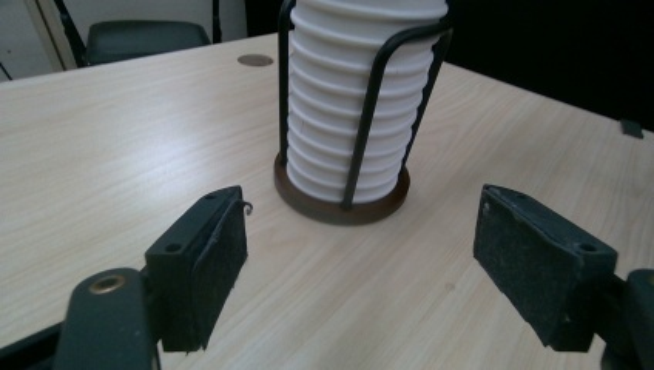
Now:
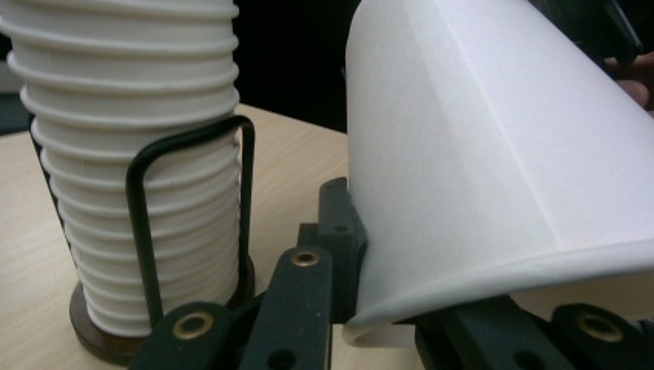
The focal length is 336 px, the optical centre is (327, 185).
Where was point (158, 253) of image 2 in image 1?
[367, 131]
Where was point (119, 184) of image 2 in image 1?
[361, 66]
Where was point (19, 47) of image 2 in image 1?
out of view
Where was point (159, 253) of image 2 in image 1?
[368, 132]
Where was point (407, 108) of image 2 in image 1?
out of view
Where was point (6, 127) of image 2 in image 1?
[148, 46]
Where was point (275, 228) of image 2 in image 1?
[414, 145]
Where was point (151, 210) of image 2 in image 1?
[377, 92]
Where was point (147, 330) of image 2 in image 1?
[338, 198]
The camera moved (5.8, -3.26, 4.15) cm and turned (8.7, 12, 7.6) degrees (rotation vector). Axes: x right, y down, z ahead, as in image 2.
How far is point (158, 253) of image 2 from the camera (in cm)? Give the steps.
Same point in image 1: (367, 131)
Lens distortion: small
Without the rotation = (367, 131) rotated by (-8.7, -12, -7.6) degrees = (292, 182)
Parallax in x = 292 - 158 = 134 px
Pixels from centre = 292 - 327 = -35 px
Depth = (focal length * move right - pixels from centre * move ahead) / parallax = (336 * 5.8 - (-35) * 4.15) / 134 = (1948.8 - (-145.25)) / 134 = 2094.05 / 134 = 15.6 cm
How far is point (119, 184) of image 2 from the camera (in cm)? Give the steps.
Same point in image 1: (361, 66)
Lens distortion: small
Without the rotation = (361, 66) rotated by (-8.7, -12, -7.6) degrees = (278, 122)
Parallax in x = 278 - 119 = 159 px
Pixels from centre = 278 - 327 = -49 px
Depth = (focal length * move right - pixels from centre * move ahead) / parallax = (336 * 5.8 - (-49) * 4.15) / 159 = (1948.8 - (-203.35)) / 159 = 2152.15 / 159 = 13.5 cm
